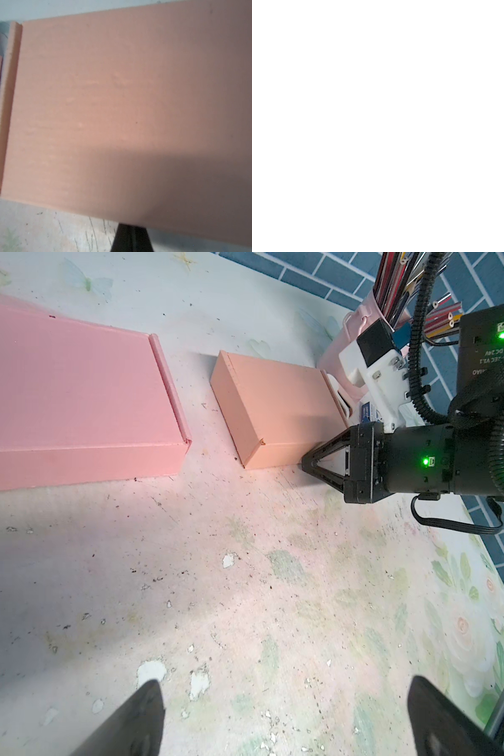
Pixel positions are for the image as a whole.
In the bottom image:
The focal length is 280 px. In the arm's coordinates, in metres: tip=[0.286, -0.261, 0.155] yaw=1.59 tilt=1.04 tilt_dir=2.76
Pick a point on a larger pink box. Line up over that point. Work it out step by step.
Larger pink box: pixel (30, 396)
Spot straight below the gripper: (167, 683)
Offset right in the image: about -0.120 m
Offset up in the image: about 0.153 m
Image right, in the arm's axes = (cos(yaw), sin(yaw)) = (cos(1.59), sin(1.59)) = (-0.019, 1.000)
Image up, in the arm's axes = (-sin(yaw), cos(yaw)) = (-1.000, -0.019)
Move = offset right * image right + offset up * image up = -0.120 * (-0.019, 1.000) + 0.153 * (-1.000, -0.019) = (-0.151, -0.123) m
Goal = tip + move = (0.286, -0.261) + (-0.151, -0.123) = (0.135, -0.384) m
Length of the move = sqrt((-0.151)^2 + (-0.123)^2) = 0.195 m
Lined up before moving (within 0.02 m)? 0.195 >= 0.02, so no
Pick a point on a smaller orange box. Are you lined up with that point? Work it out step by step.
Smaller orange box: pixel (274, 404)
Spot straight below the gripper: (167, 683)
Offset right in the image: about 0.057 m
Offset up in the image: about 0.247 m
Image right, in the arm's axes = (cos(yaw), sin(yaw)) = (cos(1.59), sin(1.59)) = (-0.019, 1.000)
Image up, in the arm's axes = (-sin(yaw), cos(yaw)) = (-1.000, -0.019)
Move = offset right * image right + offset up * image up = 0.057 * (-0.019, 1.000) + 0.247 * (-1.000, -0.019) = (-0.248, 0.052) m
Goal = tip + move = (0.286, -0.261) + (-0.248, 0.052) = (0.038, -0.209) m
Length of the move = sqrt((-0.248)^2 + 0.052^2) = 0.253 m
Lined up (within 0.02 m)? 0.253 >= 0.02, so no
